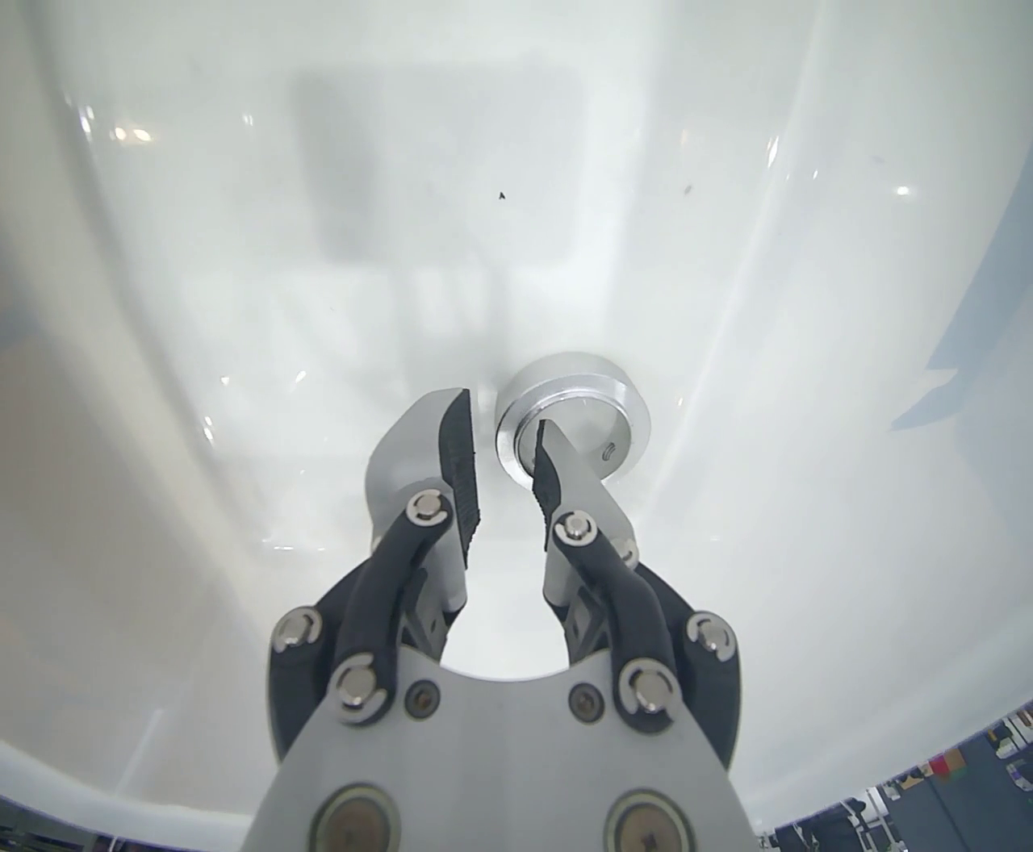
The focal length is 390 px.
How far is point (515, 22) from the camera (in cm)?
7.6
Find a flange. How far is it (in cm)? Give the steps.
Position in the image: (586, 394)
Opposite edges: (496, 426), (646, 408)
Size in the image = √((646 − 496)² + (426 − 408)²) = 151 px
Actual size ≈ 4.8 cm
Distance from the camera = focal length × actual size ÷ size in the image = 390 × 4.8 ÷ 151 = 12.4 cm
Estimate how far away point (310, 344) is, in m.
0.113
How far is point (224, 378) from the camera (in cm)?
11.8
